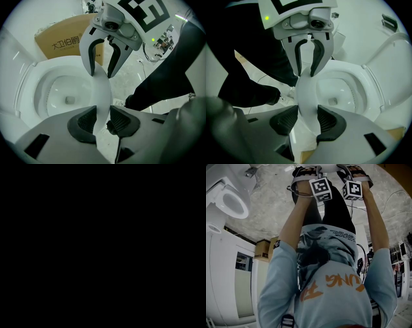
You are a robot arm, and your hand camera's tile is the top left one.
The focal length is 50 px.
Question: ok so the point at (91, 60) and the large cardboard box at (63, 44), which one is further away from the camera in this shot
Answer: the large cardboard box at (63, 44)

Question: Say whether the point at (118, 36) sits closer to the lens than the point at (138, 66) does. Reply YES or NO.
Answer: YES

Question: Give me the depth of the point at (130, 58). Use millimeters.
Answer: 910 mm

